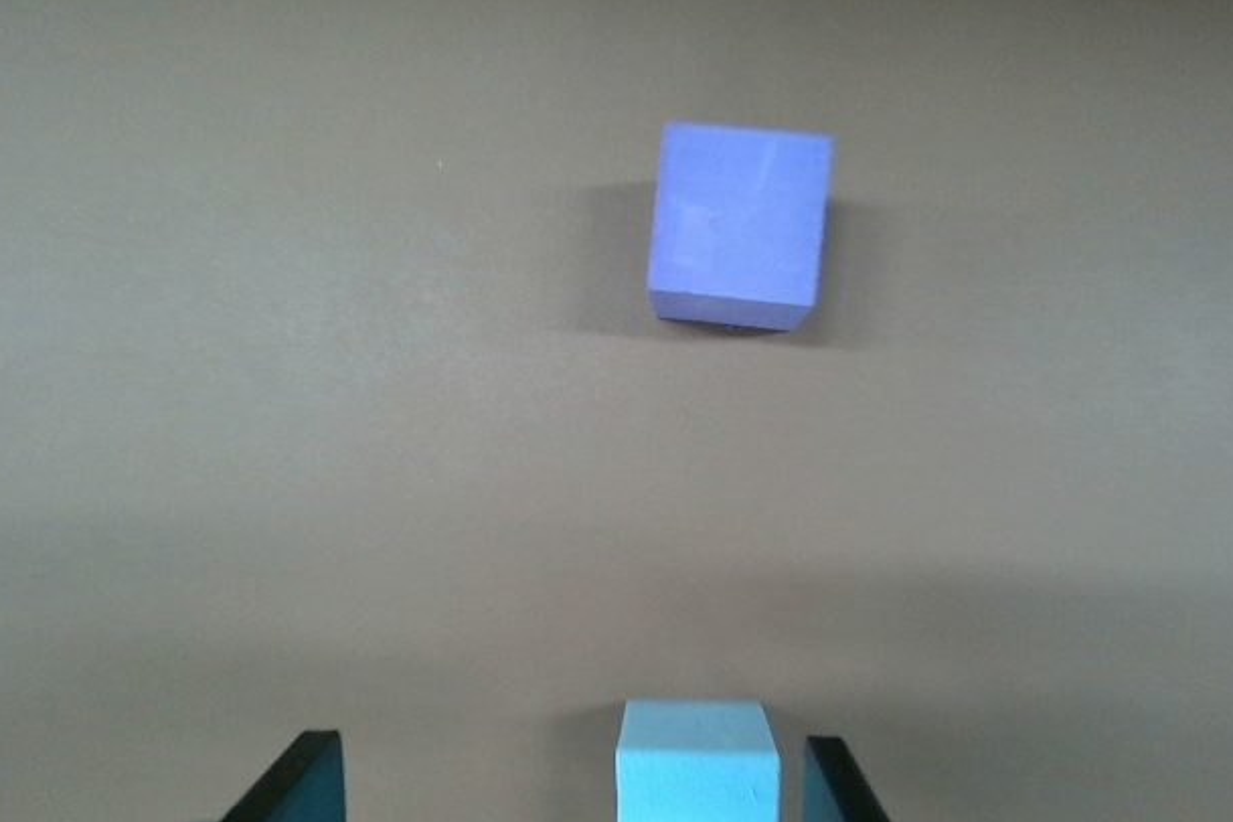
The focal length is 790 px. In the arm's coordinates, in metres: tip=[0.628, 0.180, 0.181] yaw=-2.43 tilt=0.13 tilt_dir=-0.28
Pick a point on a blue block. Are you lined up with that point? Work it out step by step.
Blue block: at (695, 806)
Going straight down, the gripper lands at: (635, 602)
Gap right in the picture ≈ 0.025 m
Gap up in the picture ≈ -0.064 m
Picture right, in the arm's axes = (cos(yaw), sin(yaw)) = (cos(-2.43), sin(-2.43)) = (-0.757, -0.653)
Picture up, in the arm's axes = (-sin(yaw), cos(yaw)) = (0.653, -0.757)
Move = gap right × picture right + gap up × picture up = 0.025 × (-0.757, -0.653) + (-0.064) × (0.653, -0.757) = (-0.061, 0.032) m
Target = tip + move = (0.628, 0.180) + (-0.061, 0.032) = (0.567, 0.212) m
Length of the move = √((-0.061)² + 0.032²) = 0.069 m
Lined up (within 0.02 m)? 0.069 ≥ 0.02, so no
